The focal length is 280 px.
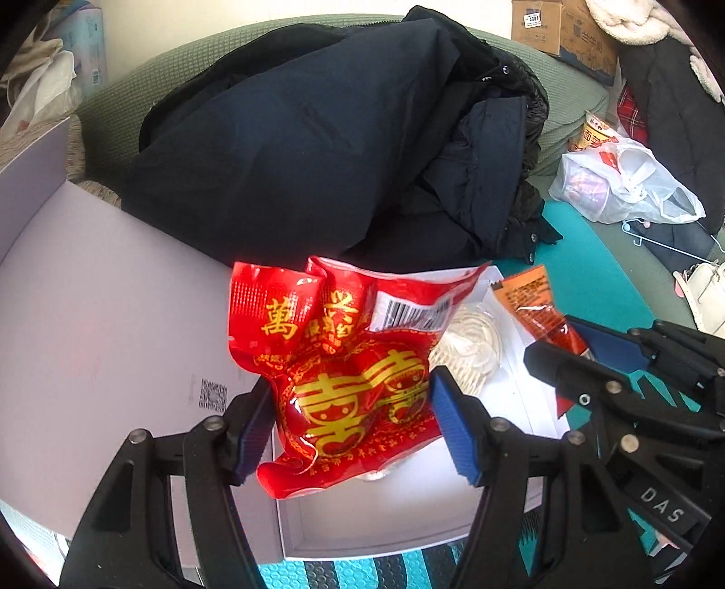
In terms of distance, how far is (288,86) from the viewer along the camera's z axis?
0.17m

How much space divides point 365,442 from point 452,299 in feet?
0.22

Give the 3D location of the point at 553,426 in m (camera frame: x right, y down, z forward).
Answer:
(0.164, 0.113, 0.173)

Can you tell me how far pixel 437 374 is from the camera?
105 millimetres

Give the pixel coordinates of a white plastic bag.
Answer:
(625, 185)

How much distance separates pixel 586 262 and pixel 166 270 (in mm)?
547

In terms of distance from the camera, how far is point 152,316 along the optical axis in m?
0.14

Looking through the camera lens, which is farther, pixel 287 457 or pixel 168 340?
pixel 168 340

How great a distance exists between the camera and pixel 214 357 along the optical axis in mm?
168

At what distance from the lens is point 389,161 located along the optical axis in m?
0.19

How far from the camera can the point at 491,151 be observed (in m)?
0.22

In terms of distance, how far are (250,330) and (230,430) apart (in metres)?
0.03

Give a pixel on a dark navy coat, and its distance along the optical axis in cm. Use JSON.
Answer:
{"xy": [326, 150], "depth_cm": 17.2}

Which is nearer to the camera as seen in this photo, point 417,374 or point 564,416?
point 417,374

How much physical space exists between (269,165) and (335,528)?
279 mm

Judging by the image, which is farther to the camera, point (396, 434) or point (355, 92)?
point (355, 92)

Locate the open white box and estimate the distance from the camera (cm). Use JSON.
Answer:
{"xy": [408, 520], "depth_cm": 16.9}

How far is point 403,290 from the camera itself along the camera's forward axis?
0.09 m

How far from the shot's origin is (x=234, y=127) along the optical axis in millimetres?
161

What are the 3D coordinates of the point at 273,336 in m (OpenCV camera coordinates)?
(-0.028, 0.014, 0.088)
